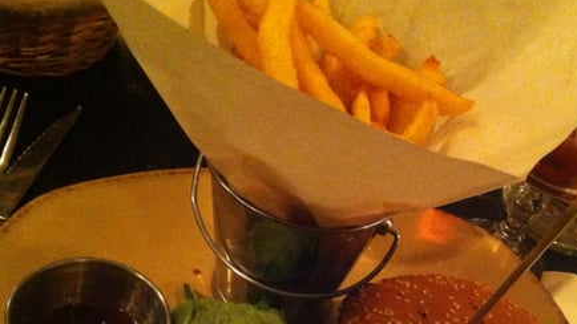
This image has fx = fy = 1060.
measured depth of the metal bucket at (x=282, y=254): 0.468 meters
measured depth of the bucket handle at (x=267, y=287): 0.474 meters
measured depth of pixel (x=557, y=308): 0.535 meters
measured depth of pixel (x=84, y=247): 0.496 meters
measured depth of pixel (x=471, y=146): 0.458 meters
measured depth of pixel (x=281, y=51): 0.404 meters
